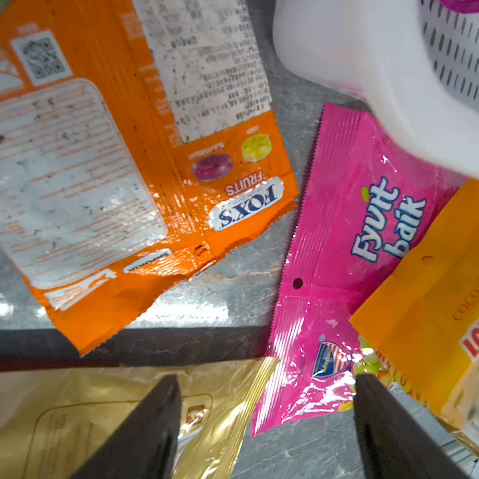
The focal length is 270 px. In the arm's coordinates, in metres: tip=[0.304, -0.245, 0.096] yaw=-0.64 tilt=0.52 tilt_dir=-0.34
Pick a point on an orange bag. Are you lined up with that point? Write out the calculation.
Orange bag: at (94, 123)
Spot straight below the gripper: (199, 287)
Error right in the picture ≈ -0.039 m
Error up in the picture ≈ 0.084 m
Picture right, in the arm's axes = (cos(yaw), sin(yaw)) = (cos(-0.64), sin(-0.64)) = (0.802, -0.597)
Picture up, in the arm's axes = (-sin(yaw), cos(yaw)) = (0.597, 0.802)
Move = error right * picture right + error up * picture up = -0.039 * (0.802, -0.597) + 0.084 * (0.597, 0.802) = (0.019, 0.091) m
New position = tip + move = (0.304, -0.245) + (0.019, 0.091) = (0.323, -0.154) m
Distance to move = sqrt(0.019^2 + 0.091^2) = 0.093 m
Lined up (within 0.02 m)? 0.093 >= 0.02, so no
